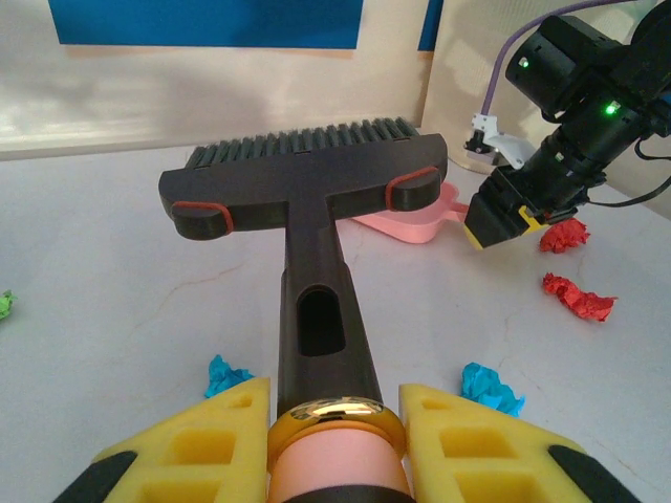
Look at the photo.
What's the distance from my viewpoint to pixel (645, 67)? ~11.6 in
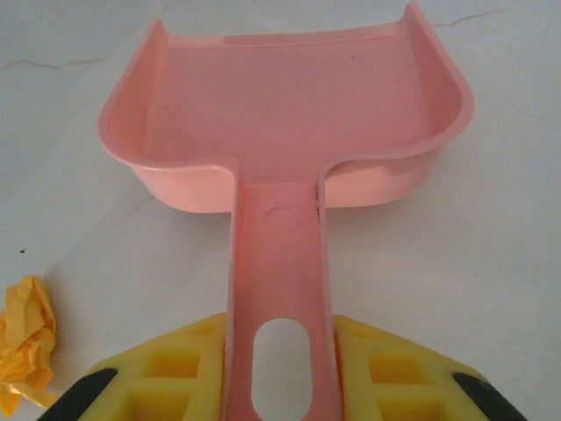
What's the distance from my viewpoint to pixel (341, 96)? ~6.4 in
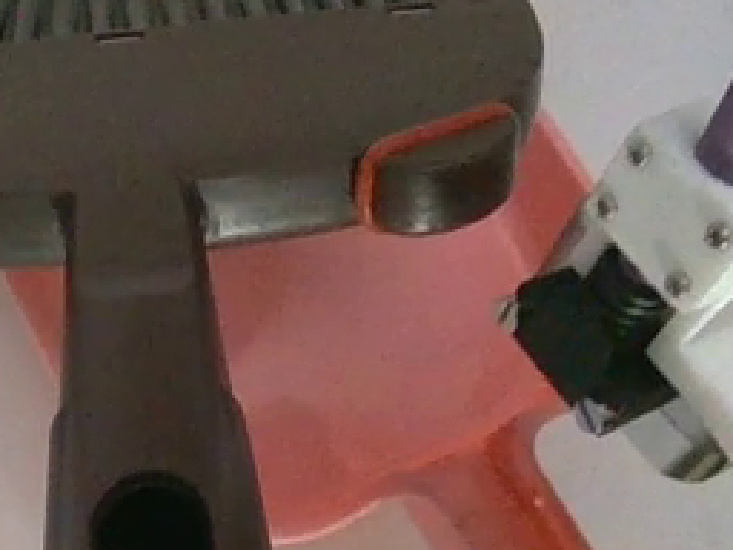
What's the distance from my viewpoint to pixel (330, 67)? ~7.6 in
